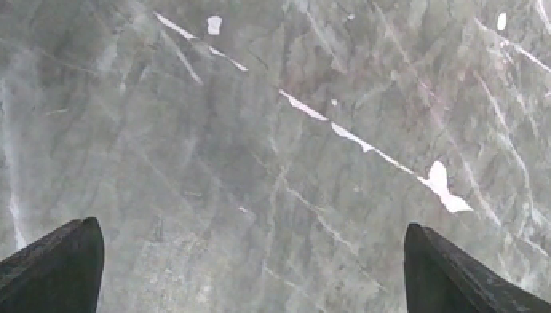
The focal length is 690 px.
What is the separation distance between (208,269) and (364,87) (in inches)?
3.97

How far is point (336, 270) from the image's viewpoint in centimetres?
30.0

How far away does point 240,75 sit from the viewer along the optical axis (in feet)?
0.891

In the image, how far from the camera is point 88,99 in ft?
0.815

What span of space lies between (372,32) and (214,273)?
12.1cm

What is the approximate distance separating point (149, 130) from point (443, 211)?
0.144 m

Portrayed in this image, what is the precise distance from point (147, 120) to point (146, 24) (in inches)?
1.39

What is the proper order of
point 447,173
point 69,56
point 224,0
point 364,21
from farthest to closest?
point 447,173, point 364,21, point 224,0, point 69,56

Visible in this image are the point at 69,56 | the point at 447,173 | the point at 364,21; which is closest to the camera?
the point at 69,56

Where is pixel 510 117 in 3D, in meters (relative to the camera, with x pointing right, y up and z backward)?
(0.113, 0.019, -0.332)

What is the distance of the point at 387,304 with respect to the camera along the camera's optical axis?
0.314 metres

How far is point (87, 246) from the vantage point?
138 millimetres

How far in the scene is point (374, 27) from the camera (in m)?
0.294

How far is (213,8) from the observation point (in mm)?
264

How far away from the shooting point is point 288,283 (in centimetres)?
29.1

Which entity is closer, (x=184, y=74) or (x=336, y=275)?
(x=184, y=74)

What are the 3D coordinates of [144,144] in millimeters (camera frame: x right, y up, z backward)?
(-49, 4, -259)

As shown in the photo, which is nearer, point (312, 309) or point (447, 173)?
point (312, 309)

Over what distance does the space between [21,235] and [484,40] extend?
0.714 ft

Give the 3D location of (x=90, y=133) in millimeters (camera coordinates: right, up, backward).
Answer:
(-67, 8, -250)

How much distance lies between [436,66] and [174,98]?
0.401 ft

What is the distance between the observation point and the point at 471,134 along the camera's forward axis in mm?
323

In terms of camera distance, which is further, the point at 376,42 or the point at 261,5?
the point at 376,42
